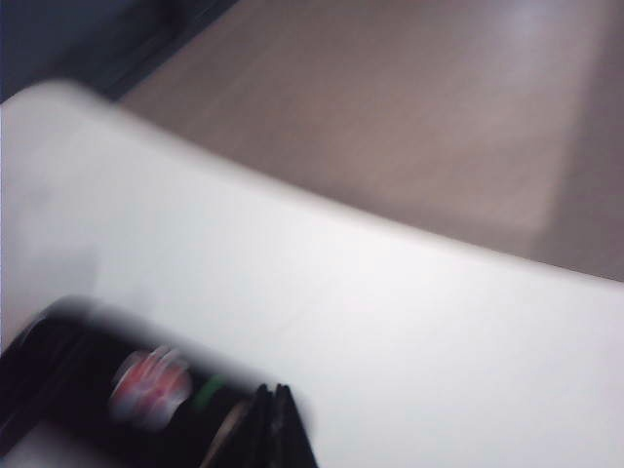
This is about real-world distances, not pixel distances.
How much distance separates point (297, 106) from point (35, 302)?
1.44 meters

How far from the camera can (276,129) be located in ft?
5.31

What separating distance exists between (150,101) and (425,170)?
1069 mm

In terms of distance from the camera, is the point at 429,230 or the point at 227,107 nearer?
the point at 429,230

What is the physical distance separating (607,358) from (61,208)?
482 mm

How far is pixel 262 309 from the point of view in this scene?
0.36 metres

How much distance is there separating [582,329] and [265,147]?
1.33 m

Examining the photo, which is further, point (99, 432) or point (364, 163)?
point (364, 163)

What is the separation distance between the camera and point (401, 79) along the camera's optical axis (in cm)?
178.5

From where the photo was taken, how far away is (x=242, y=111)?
1680 mm

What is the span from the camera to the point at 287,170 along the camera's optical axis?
1498 millimetres

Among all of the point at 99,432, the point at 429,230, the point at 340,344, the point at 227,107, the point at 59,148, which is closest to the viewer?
the point at 99,432

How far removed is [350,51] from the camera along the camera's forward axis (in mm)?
1904

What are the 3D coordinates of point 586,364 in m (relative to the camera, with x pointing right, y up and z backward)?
(0.201, -0.098, -0.332)

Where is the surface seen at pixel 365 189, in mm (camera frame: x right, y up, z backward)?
(155, 140, -1441)

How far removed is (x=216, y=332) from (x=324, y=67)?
1673 millimetres

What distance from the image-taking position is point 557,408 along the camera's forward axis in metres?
0.31

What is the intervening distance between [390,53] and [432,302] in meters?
1.75

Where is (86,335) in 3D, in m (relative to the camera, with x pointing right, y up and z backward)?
(-0.162, -0.072, -0.311)

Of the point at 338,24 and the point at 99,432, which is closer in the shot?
the point at 99,432

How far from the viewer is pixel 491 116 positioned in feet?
5.40

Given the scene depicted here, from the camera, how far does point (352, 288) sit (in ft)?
1.22

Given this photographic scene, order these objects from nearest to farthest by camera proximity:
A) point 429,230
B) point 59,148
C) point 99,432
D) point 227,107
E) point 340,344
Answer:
point 99,432 < point 340,344 < point 59,148 < point 429,230 < point 227,107
